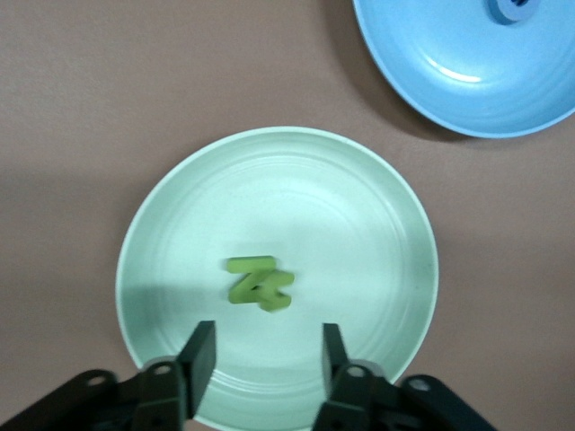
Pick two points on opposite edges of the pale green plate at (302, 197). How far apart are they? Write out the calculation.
True size ≈ 19.5 cm
Opposite edges: (131, 355), (417, 200)
Size in the image = √((417 - 131)² + (355 - 200)²) = 325 px
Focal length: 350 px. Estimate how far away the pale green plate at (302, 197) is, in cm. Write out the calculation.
Depth = focal length · true size / size in the image = 350 · 19.5 / 325 = 21.0 cm
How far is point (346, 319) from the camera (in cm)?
24.5
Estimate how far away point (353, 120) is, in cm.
22.7
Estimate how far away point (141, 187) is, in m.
0.214
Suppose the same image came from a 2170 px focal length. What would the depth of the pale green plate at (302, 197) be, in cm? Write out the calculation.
Depth = focal length · true size / size in the image = 2170 · 19.5 / 325 = 130.2 cm
